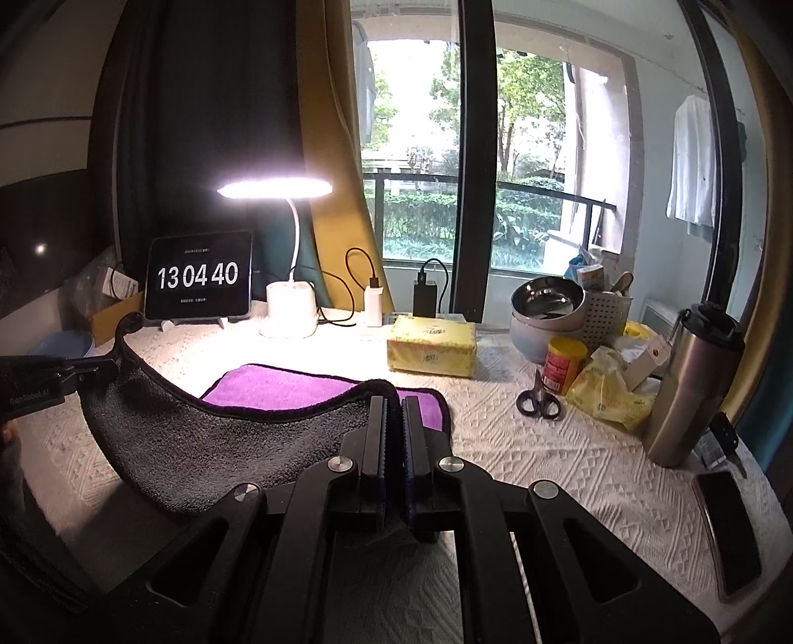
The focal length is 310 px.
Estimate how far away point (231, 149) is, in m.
0.48
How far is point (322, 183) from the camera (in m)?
0.35
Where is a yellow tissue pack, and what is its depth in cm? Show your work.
Location: (431, 345)
Endpoints: (386, 342), (476, 350)
Apparent span = √((476 − 386)² + (350 − 342)²) = 90 px
Physical span ≈ 11.8 cm
Depth = focal length × physical span ÷ apparent span = 310 × 11.8 ÷ 90 = 40.6 cm
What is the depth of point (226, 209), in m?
0.54
